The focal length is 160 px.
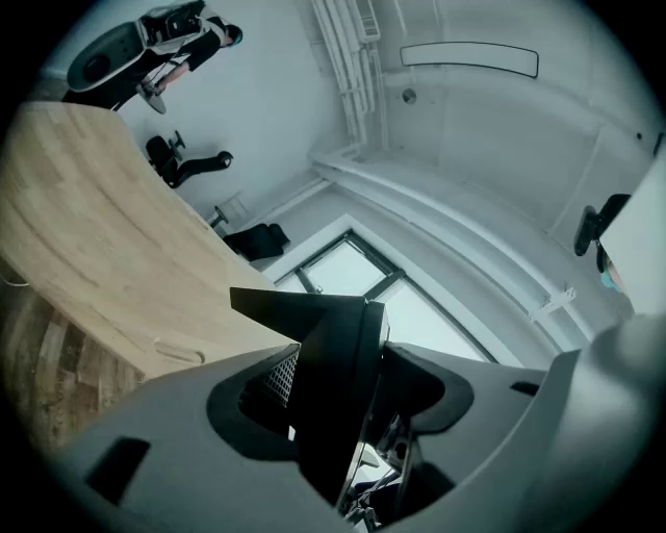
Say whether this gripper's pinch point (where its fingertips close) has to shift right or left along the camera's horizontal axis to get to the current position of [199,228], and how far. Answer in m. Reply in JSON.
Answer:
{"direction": "left", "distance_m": 0.672}

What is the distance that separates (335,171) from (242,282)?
2.034 metres

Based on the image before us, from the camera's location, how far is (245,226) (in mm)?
2087

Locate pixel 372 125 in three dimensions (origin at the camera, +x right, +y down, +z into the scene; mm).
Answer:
(597, -2393, 2111)

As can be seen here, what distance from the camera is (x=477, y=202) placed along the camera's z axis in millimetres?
1369

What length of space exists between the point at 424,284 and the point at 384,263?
19.64 inches

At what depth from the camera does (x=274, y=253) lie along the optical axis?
5.862 ft

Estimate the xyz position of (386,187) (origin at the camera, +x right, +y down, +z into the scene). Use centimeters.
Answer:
(52.4, -82.7, 151.8)

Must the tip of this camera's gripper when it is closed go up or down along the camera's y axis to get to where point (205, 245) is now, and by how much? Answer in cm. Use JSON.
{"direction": "up", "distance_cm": 15.1}

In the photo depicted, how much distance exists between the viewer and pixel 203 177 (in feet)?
5.163

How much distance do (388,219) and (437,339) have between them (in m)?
1.364

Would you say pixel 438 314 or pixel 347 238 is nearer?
pixel 438 314

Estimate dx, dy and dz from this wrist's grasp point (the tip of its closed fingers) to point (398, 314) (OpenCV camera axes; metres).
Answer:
(0.606, 0.435, 1.376)

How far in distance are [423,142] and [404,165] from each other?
456 millimetres

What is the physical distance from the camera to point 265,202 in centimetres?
236.6

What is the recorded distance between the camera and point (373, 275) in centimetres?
178.7

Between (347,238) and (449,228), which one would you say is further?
(347,238)

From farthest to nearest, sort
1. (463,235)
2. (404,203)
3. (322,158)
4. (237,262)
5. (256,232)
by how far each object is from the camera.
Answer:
(322,158)
(256,232)
(404,203)
(463,235)
(237,262)

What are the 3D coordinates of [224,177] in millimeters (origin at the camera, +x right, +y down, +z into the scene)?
(-1573, -1245, 1757)

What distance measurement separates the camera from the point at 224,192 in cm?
187.5

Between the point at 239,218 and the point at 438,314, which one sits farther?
the point at 239,218

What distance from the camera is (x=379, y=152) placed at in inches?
97.20

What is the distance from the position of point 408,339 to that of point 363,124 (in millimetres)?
2858

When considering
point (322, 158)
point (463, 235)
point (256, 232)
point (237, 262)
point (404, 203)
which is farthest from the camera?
point (322, 158)

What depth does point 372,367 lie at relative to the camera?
75 mm

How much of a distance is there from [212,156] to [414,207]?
98.13 inches

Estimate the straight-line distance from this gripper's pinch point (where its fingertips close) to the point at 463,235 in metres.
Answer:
1.323
